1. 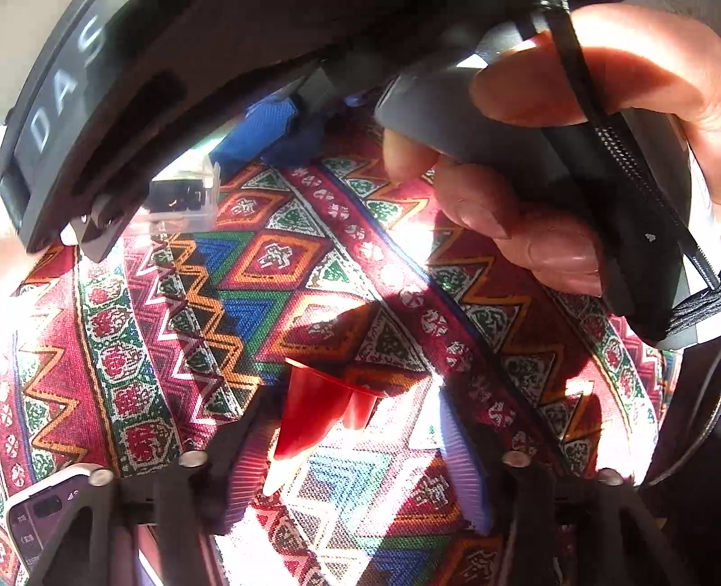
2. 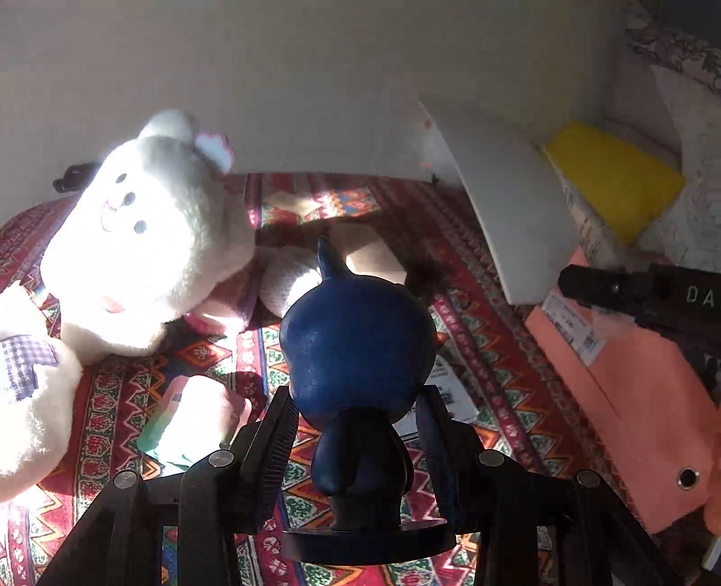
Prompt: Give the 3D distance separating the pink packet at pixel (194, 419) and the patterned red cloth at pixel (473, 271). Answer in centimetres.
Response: 36.6

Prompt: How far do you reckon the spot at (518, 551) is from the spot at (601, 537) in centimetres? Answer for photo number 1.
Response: 2.0

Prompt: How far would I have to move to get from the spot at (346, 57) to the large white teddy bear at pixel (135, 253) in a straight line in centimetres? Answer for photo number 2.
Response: 57.3

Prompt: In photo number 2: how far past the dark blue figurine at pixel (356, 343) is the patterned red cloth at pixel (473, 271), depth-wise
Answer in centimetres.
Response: 33.2

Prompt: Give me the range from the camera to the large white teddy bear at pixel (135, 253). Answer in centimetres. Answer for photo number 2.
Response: 17.9

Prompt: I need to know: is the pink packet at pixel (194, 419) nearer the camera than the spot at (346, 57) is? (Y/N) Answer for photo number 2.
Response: Y

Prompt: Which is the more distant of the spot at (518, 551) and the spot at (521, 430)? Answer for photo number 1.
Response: spot at (521, 430)

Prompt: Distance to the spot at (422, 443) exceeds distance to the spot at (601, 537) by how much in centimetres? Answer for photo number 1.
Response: 9.7

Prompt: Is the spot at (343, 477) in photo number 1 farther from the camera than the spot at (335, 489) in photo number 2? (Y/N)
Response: Y

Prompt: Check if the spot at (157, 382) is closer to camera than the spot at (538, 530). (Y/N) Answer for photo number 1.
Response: N

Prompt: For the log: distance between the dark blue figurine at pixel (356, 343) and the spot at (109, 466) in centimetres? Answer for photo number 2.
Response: 21.7

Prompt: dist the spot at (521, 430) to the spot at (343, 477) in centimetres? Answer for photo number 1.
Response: 8.7

